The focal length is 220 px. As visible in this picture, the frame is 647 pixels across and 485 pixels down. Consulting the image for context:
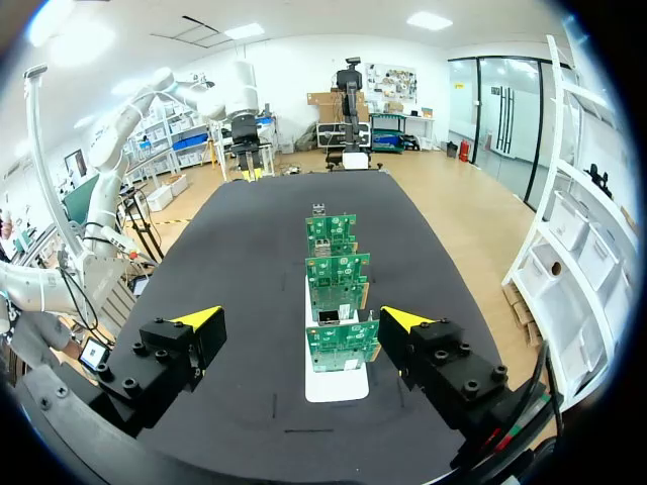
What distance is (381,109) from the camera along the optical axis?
3.526 metres

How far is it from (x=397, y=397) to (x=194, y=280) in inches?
16.59

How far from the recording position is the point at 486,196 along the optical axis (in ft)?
6.764

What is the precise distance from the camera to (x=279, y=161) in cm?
351.2

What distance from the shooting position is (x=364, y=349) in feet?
0.591

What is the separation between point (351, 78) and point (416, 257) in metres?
2.276

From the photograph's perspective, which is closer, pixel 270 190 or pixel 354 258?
pixel 354 258

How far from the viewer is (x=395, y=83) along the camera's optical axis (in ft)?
10.474

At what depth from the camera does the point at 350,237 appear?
0.936 ft

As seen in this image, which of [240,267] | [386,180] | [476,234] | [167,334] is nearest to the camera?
[167,334]

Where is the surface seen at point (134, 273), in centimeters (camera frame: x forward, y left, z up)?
(115.4, 127.9, -27.1)

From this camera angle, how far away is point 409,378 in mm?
66

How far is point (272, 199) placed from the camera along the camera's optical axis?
2.149 ft

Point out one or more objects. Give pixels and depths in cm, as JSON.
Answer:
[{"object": "cards", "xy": [336, 291], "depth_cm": 24.4}]

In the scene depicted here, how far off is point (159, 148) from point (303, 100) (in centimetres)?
368.2

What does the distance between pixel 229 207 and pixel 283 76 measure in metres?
3.895

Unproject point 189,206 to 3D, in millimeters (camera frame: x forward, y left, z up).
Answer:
(2568, 1646, 403)

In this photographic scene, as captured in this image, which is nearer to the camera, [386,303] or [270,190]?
[386,303]
